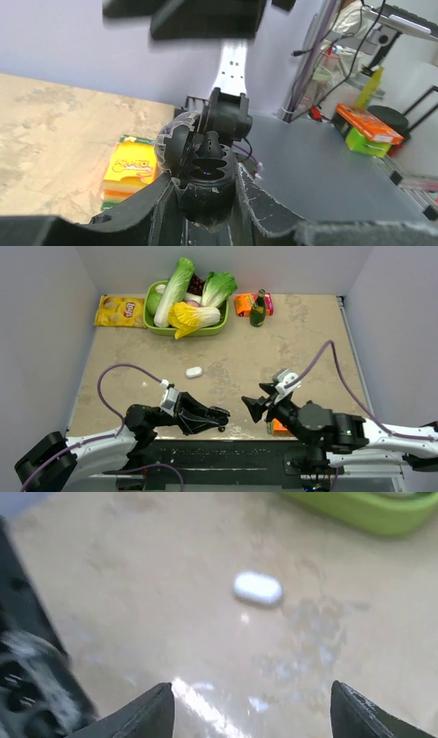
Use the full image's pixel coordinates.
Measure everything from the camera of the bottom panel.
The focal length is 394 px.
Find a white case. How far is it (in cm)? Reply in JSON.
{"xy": [257, 588], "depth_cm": 51.0}
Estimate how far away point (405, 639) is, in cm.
48.2
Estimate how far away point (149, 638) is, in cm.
50.6
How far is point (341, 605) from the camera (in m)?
0.515
